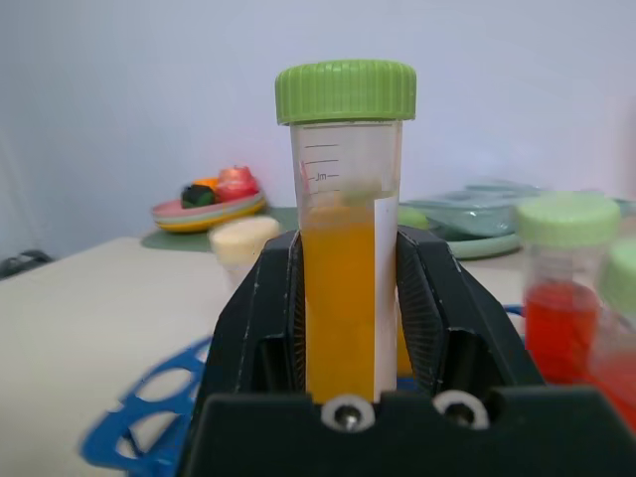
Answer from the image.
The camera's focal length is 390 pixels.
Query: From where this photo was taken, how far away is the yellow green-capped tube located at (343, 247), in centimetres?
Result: approximately 8.8 cm
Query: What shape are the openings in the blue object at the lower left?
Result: They are rounded holes that look oval from this angle.
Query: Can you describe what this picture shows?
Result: A black gripper holds a green-capped tube with orange-yellow contents above a pale table, with a blue rack with holes, red-filled tubes and some stacked dishes blurred around it.
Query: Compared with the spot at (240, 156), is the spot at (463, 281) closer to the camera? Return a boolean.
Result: true
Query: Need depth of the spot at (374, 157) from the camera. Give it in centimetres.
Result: approximately 8.5 cm
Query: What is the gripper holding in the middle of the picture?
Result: It is a clear plastic tube with a green screw cap and orange-yellow contents.
